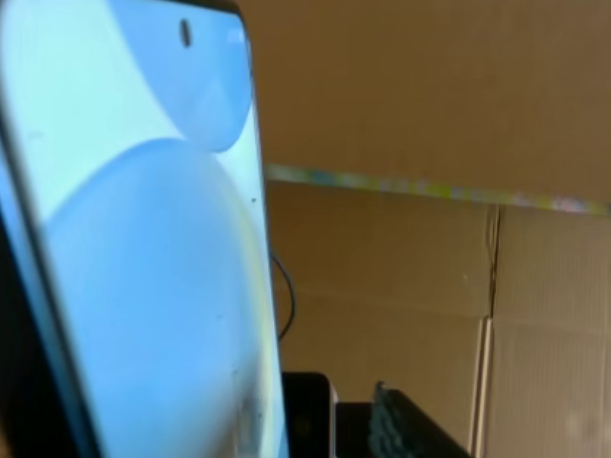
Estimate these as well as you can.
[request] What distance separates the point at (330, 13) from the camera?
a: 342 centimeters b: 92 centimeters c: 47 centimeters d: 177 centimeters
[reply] c
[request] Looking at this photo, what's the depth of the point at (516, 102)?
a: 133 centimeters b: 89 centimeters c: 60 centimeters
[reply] c
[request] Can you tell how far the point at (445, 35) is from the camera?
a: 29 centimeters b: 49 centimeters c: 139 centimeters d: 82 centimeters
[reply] b
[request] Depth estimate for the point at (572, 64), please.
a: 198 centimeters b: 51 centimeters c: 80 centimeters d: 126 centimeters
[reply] b
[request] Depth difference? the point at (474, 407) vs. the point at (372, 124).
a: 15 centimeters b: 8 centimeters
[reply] a
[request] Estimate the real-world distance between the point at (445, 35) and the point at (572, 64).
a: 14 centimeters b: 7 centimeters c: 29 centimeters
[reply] a
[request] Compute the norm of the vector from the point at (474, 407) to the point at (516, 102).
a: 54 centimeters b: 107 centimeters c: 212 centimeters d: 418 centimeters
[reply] a
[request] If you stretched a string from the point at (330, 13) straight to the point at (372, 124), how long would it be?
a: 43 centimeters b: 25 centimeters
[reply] b
